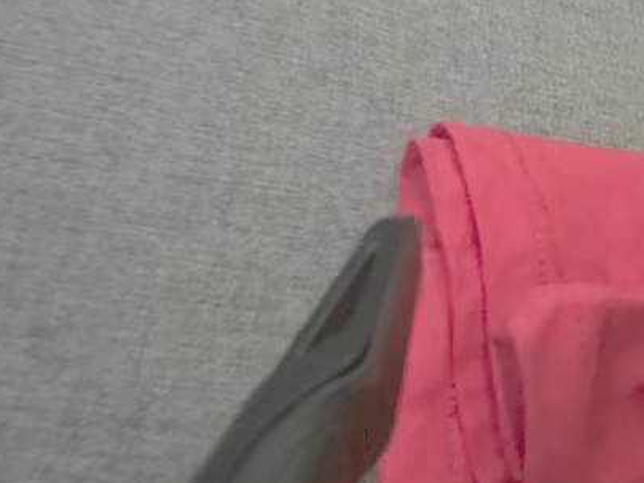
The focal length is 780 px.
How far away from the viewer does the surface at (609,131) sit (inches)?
Estimated at 7.6 inches.
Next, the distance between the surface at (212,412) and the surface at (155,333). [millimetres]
18 millimetres
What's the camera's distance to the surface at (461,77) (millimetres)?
Maybe 196 millimetres.
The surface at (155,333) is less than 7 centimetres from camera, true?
Nope
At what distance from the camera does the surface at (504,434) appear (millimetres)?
The camera is 128 millimetres from the surface at (504,434).
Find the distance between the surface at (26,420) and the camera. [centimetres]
Around 14.9 centimetres.
